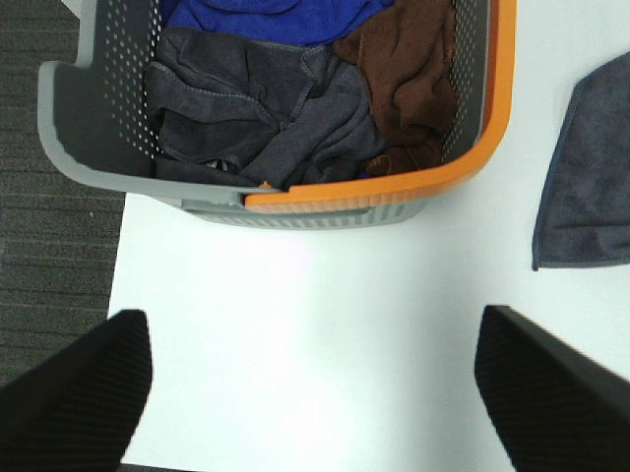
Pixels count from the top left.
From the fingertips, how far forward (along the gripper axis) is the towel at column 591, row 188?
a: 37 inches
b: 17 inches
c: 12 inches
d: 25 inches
c
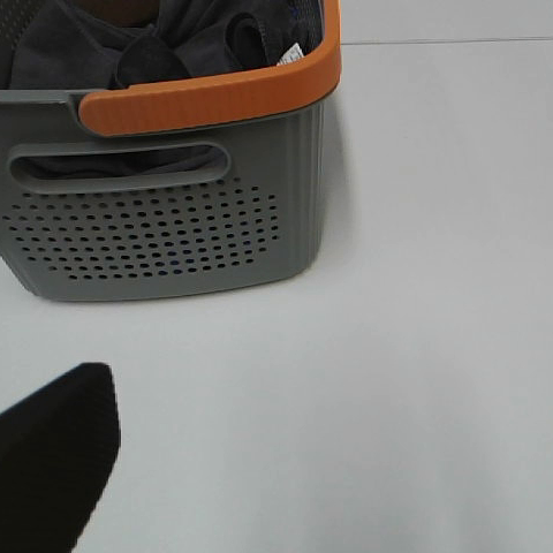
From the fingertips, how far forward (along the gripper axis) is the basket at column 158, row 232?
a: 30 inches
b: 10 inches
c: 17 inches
b
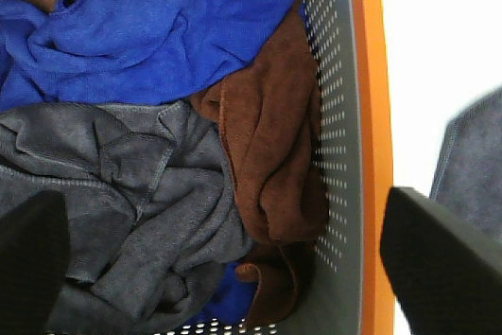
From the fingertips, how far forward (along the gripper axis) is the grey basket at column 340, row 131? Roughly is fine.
6 inches.
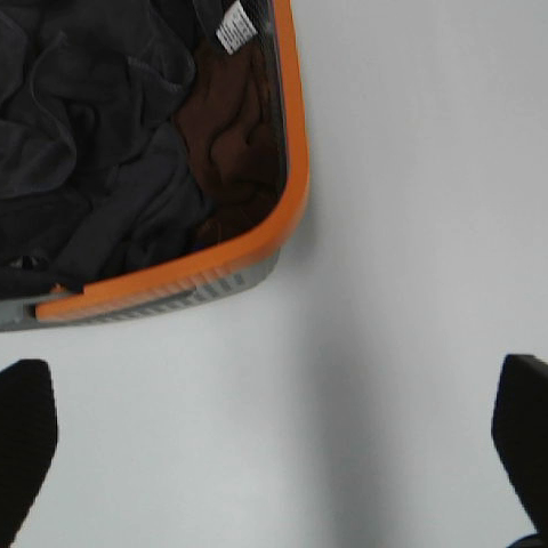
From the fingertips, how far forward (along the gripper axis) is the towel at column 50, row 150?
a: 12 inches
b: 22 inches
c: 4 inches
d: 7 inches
a
